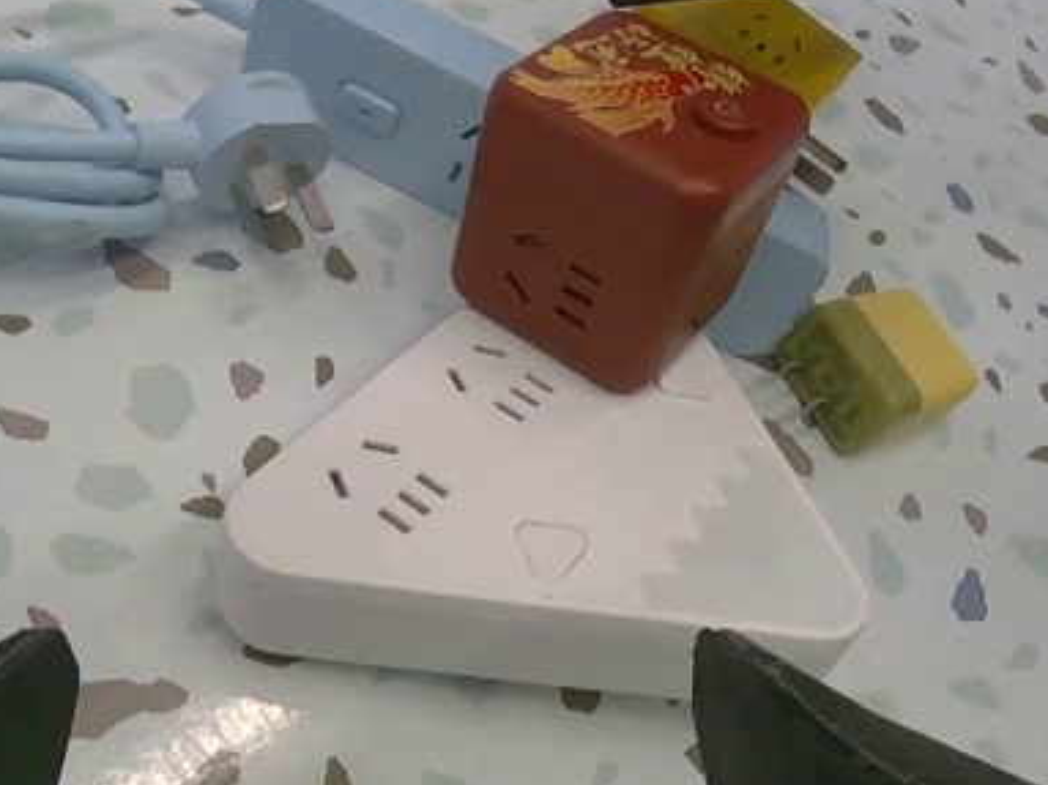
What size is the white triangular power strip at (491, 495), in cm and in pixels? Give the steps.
Real size ≈ 12.2 cm
Edge pixels: (264, 469), (829, 535)
Apparent size = sqrt((829 - 264)^2 + (535 - 469)^2) = 569 px
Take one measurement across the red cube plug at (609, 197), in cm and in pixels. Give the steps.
Real size ≈ 7.3 cm
Edge pixels: (539, 342), (686, 42)
Apparent size = sqrt((686 - 539)^2 + (342 - 42)^2) = 334 px
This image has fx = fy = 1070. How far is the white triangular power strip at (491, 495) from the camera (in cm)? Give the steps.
Depth = focal length * real size / apparent size = 1070 * 12.2 / 569 = 22.9 cm
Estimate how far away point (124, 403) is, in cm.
24.8
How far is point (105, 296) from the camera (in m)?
0.261
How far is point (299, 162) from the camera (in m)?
0.270
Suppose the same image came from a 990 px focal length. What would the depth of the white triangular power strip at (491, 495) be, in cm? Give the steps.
Depth = focal length * real size / apparent size = 990 * 12.2 / 569 = 21.2 cm
